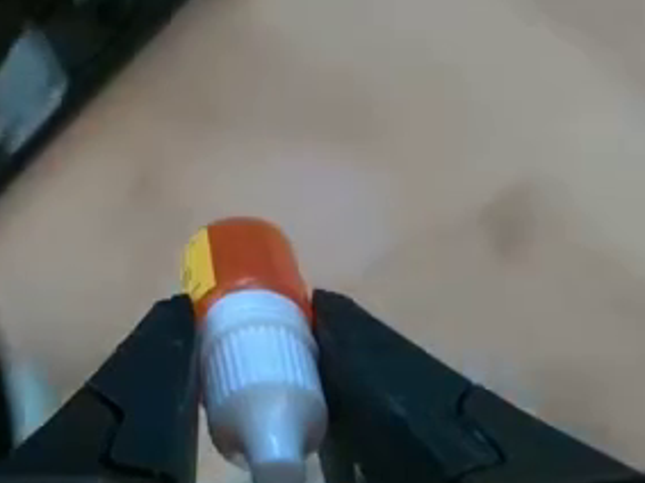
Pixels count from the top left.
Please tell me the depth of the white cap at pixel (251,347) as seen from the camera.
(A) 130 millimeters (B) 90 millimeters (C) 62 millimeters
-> (B)
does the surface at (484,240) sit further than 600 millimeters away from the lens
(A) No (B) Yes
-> (A)
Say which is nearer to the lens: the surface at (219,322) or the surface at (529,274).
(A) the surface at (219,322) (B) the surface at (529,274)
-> (A)
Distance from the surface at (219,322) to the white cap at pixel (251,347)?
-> 6 millimeters
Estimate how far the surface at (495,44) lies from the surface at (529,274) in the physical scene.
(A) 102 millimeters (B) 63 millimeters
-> (A)
